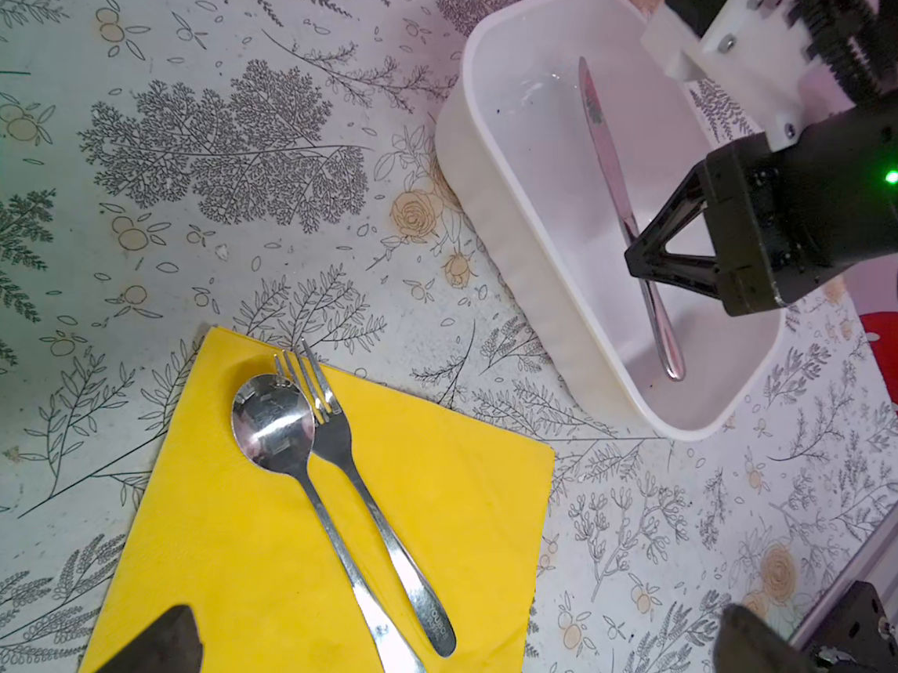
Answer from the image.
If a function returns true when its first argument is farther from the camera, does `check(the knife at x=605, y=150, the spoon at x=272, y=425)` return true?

yes

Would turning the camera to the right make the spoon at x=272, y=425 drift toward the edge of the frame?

yes

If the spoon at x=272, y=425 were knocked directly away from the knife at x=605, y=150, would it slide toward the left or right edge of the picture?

left

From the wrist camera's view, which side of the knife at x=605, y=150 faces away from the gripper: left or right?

right

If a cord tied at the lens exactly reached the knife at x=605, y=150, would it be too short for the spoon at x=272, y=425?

no

